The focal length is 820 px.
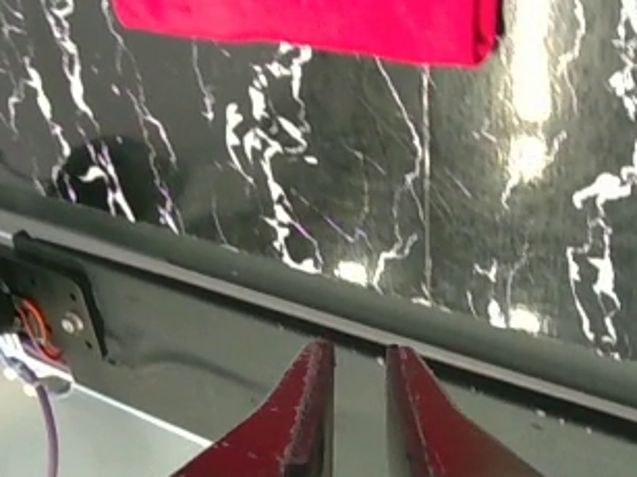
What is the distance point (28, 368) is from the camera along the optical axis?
25.32 inches

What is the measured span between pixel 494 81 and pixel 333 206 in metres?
0.108

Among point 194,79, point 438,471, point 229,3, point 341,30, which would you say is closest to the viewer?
point 438,471

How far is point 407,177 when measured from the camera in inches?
13.70

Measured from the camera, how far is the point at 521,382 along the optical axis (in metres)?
0.370

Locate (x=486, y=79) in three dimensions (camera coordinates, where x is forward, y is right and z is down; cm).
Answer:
(30.4, 6.3, -6.0)

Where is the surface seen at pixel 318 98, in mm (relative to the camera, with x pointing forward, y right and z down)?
(355, 1, -61)

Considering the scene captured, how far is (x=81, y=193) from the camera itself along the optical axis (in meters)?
0.493

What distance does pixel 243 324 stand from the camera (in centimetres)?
46.4

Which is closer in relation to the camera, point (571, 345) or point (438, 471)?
point (438, 471)

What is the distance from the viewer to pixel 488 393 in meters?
0.384

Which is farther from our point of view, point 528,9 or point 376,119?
point 376,119

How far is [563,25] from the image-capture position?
0.907 ft

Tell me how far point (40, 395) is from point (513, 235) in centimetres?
45.4

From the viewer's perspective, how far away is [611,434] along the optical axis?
352 millimetres

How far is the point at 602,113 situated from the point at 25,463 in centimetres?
65.7

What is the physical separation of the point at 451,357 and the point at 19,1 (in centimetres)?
29.0

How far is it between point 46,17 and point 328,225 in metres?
0.186

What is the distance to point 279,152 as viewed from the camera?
15.13 inches

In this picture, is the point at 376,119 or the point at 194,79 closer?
the point at 376,119

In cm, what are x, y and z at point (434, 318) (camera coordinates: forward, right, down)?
(38.1, 5.5, 3.8)

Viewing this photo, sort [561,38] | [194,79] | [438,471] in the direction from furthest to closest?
1. [194,79]
2. [561,38]
3. [438,471]

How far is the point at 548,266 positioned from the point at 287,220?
0.134 metres
